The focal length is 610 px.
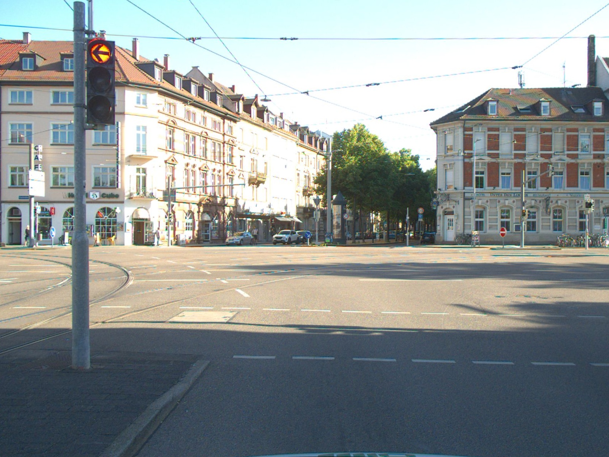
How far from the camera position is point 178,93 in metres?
62.6

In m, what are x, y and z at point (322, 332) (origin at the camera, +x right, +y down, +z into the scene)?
(0.26, 1.38, 8.56)

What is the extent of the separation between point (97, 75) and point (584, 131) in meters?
58.8

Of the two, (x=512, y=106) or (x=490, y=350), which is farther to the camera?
(x=512, y=106)

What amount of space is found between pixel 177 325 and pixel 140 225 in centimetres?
5877

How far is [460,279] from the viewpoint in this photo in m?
17.1

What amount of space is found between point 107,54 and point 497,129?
181 ft

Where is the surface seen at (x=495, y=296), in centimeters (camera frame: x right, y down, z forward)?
(415, 141, 1317)

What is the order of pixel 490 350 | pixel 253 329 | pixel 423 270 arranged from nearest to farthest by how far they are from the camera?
pixel 490 350 → pixel 253 329 → pixel 423 270

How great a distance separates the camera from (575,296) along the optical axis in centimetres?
1340

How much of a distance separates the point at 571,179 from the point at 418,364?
55958 millimetres

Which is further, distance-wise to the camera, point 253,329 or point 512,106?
point 512,106

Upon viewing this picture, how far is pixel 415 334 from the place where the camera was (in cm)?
858

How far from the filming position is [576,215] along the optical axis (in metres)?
56.8

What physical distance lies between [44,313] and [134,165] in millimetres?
49809

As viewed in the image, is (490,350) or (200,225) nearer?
(490,350)

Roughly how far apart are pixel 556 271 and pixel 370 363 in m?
14.9

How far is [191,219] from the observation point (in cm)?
6765

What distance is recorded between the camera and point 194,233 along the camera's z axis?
67.4 meters

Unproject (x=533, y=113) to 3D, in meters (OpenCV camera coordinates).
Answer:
(21.83, -10.45, 57.54)

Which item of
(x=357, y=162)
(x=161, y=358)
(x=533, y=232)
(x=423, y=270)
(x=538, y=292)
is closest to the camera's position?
(x=161, y=358)

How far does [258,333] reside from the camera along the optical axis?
8.49 m

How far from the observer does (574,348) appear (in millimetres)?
7693
